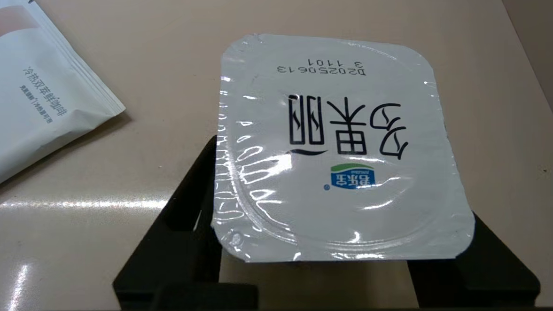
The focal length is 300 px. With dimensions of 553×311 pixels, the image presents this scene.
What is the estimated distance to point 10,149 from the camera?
0.404 ft

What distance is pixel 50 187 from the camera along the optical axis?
0.409 feet

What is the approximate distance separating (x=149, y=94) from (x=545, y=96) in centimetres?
21.9

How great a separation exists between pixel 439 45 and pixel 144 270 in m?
0.194

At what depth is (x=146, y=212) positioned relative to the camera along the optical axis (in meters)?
0.125

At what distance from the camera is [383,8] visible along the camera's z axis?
0.190 meters

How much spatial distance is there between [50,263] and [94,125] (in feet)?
0.187

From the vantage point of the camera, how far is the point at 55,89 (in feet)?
0.443

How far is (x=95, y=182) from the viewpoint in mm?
128

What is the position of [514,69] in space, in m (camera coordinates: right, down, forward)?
(0.143, -0.052, 0.179)

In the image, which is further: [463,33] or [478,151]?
[463,33]

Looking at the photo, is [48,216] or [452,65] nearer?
[48,216]

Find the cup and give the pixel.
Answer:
(332, 139)

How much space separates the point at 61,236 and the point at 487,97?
218mm

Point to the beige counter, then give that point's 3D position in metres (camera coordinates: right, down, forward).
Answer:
[120,26], at (-0.083, -0.069, 0.162)

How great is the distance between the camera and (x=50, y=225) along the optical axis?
0.390 ft

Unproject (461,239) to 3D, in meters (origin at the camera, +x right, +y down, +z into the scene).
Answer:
(0.042, 0.019, 0.068)

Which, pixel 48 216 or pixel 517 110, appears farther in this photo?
pixel 517 110

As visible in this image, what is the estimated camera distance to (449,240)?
68mm
